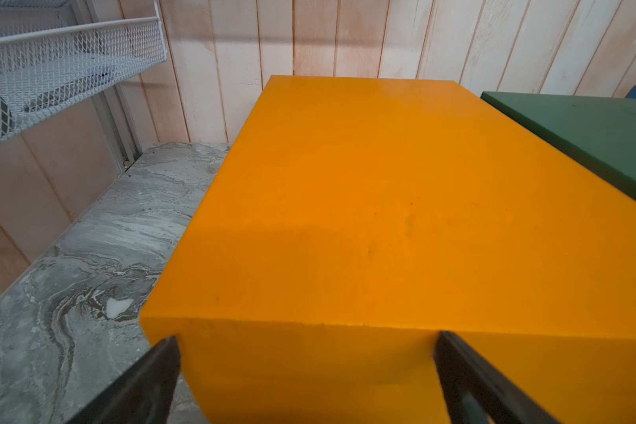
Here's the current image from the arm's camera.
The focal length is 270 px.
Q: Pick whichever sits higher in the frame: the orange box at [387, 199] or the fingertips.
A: the orange box at [387, 199]
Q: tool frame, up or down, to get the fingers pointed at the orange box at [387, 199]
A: up
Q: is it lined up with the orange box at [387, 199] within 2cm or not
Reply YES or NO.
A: NO
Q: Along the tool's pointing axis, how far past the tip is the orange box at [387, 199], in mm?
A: 64mm
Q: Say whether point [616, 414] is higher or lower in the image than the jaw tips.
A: lower
